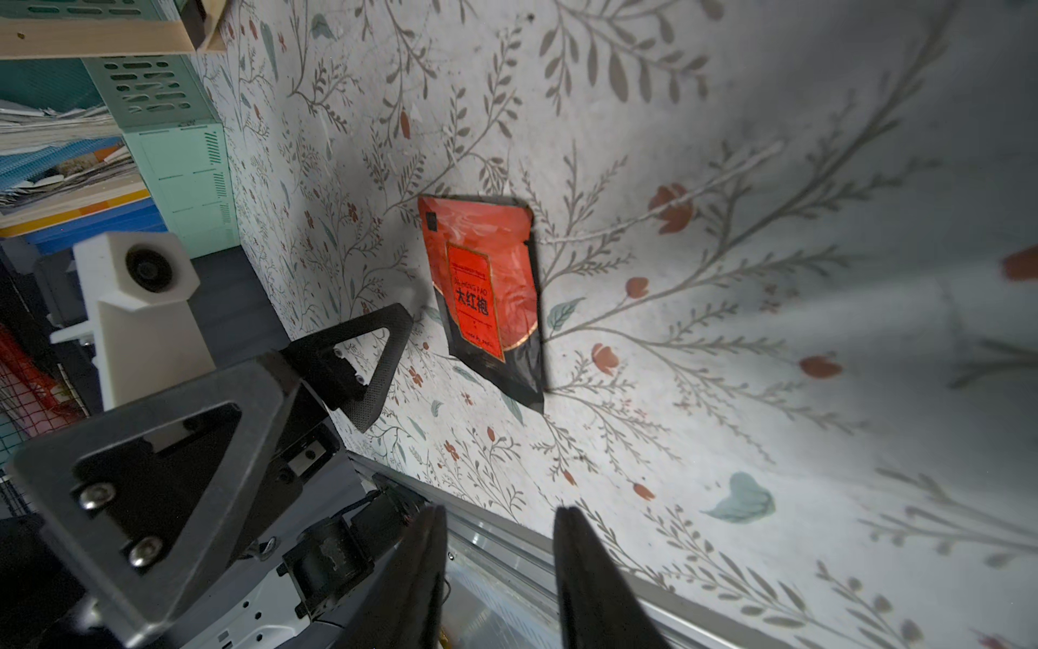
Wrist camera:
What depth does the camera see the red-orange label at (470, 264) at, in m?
0.167 m
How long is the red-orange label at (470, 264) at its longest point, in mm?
49 mm
